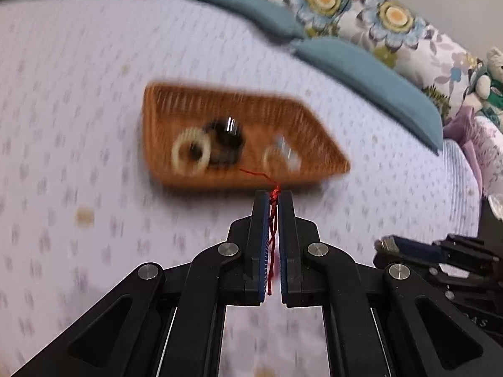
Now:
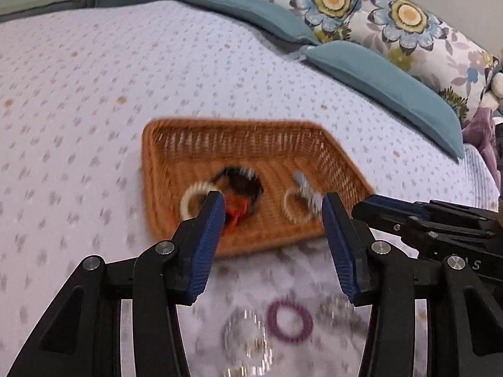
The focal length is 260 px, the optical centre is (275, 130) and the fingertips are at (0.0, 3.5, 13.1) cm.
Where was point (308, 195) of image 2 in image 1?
[286, 154]
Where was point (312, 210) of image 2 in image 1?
[288, 168]
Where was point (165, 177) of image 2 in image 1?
[161, 129]
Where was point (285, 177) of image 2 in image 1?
[266, 139]
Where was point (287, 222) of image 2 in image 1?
[265, 174]
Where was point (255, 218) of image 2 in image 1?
[236, 166]
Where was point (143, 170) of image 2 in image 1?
[143, 122]
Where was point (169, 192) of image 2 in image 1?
[164, 141]
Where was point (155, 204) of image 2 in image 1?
[153, 150]
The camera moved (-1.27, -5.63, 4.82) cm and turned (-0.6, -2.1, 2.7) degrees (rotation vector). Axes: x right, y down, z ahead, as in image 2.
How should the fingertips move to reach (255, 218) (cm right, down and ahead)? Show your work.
In image 1: (236, 166)
Lens distortion: too large to triangulate
Depth by eye ≈ 30.3 cm
Right of the camera ≈ -2.4 cm
Down from the camera ≈ 10.8 cm
From the fingertips = (right, down, depth) − fingertips = (-2.4, 10.8, 30.3) − (0.0, 3.5, 13.1) = (-2.4, 7.3, 17.2) cm
Between the fingers? no
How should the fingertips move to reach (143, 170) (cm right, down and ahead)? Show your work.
In image 1: (143, 122)
Lens distortion: too large to triangulate
Depth by eye ≈ 24.2 cm
Right of the camera ≈ -13.6 cm
Down from the camera ≈ 4.1 cm
From the fingertips = (right, down, depth) − fingertips = (-13.6, 4.1, 24.2) − (0.0, 3.5, 13.1) = (-13.6, 0.6, 11.1) cm
Between the fingers? no
